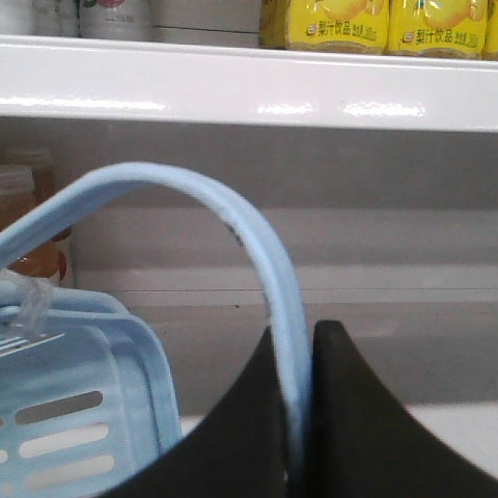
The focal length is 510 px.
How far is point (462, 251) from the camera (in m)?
0.675
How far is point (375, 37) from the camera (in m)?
0.310
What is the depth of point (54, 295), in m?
0.201
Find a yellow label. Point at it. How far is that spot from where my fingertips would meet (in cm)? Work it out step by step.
Where the fingertips would meet: at (304, 352), depth ≈ 12.0 cm
Yellow label: at (425, 26), depth ≈ 30.5 cm
Ahead = object depth − fingertip depth = 30.5 − 12.0 = 18.5 cm
Right of the fingertips ≈ 7.3 cm
Down from the fingertips ≈ -14.8 cm
Distance = √(ahead² + right² + down²) = √(18.5² + 7.3² + (-14.8)²) = 24.8 cm
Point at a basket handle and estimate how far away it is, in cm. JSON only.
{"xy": [101, 186], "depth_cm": 12.6}
